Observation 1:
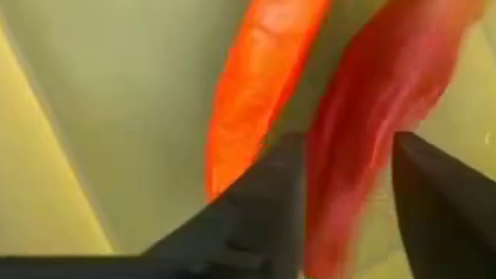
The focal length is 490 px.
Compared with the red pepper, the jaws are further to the left in the image.
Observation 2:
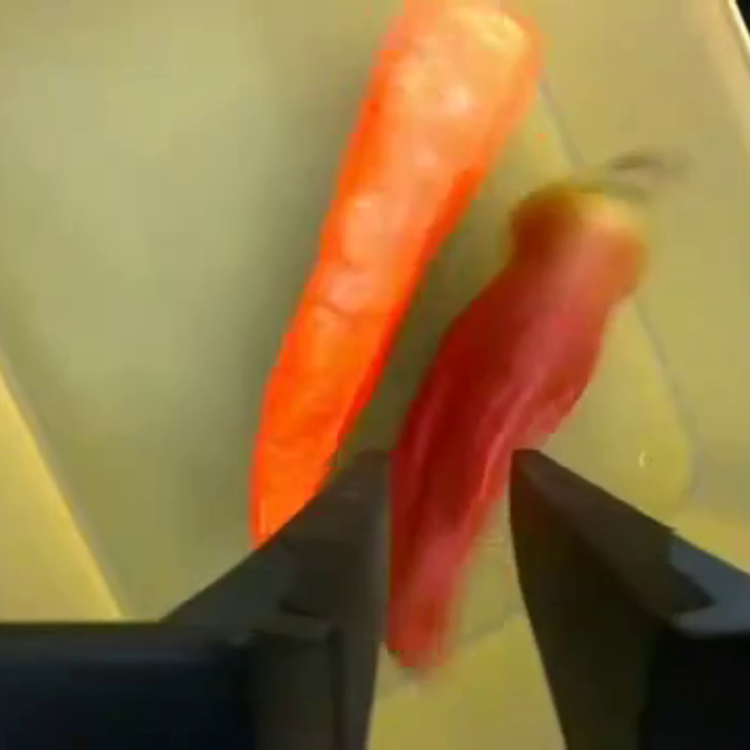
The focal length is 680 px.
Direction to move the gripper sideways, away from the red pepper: left.
